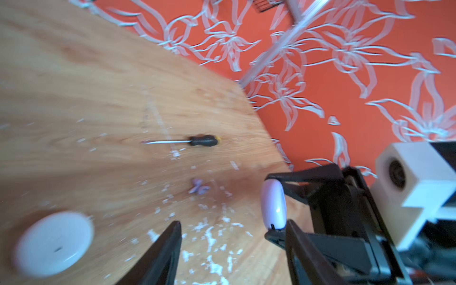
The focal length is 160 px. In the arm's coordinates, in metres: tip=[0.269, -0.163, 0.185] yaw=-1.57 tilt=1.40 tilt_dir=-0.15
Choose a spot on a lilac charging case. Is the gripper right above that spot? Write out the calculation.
Lilac charging case: at (273, 195)
Going straight down, the gripper lands at: (125, 283)
Error right in the picture ≈ 0.056 m
Error up in the picture ≈ 0.044 m
Picture right, in the arm's axes = (cos(yaw), sin(yaw)) = (cos(-1.57), sin(-1.57)) = (0.001, -1.000)
Picture up, in the arm's axes = (-sin(yaw), cos(yaw)) = (1.000, 0.001)
Move = error right × picture right + error up × picture up = 0.056 × (0.001, -1.000) + 0.044 × (1.000, 0.001) = (0.044, -0.056) m
Goal = tip + move = (0.269, -0.163) + (0.044, -0.056) = (0.313, -0.219) m
Length of the move = √(0.044² + (-0.056)²) = 0.071 m
Lined up (within 0.02 m)? 0.071 ≥ 0.02, so no
